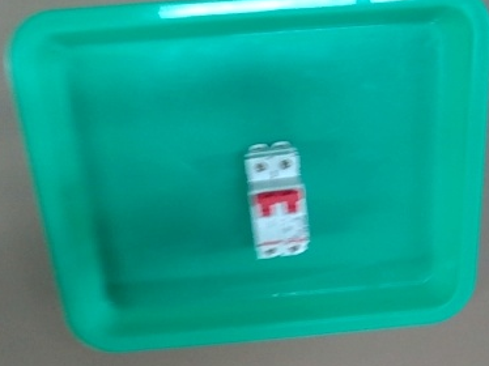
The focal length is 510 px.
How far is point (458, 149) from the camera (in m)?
0.383
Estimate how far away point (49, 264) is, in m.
0.416
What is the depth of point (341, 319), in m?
0.420
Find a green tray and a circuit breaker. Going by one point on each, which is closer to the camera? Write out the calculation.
Green tray: at (67, 154), depth ~ 37.8 cm
Circuit breaker: at (277, 203), depth ~ 33.8 cm
Comparison: 33.8 < 37.8
Answer: circuit breaker
